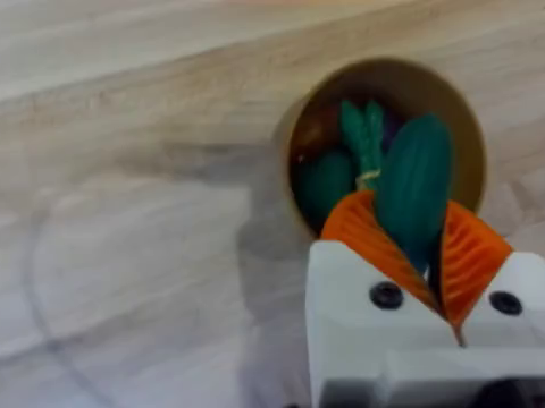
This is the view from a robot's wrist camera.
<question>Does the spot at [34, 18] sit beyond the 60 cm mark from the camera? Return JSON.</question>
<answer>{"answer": false}</answer>
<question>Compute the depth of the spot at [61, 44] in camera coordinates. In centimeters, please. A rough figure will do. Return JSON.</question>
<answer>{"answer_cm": 35}</answer>
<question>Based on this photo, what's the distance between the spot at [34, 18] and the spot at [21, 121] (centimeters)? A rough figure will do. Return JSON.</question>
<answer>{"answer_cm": 9}</answer>
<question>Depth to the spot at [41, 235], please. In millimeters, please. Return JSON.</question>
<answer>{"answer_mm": 328}</answer>
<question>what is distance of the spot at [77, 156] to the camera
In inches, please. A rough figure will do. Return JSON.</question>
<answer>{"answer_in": 13}</answer>
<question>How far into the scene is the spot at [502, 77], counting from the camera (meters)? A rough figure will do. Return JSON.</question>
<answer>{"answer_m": 0.40}</answer>
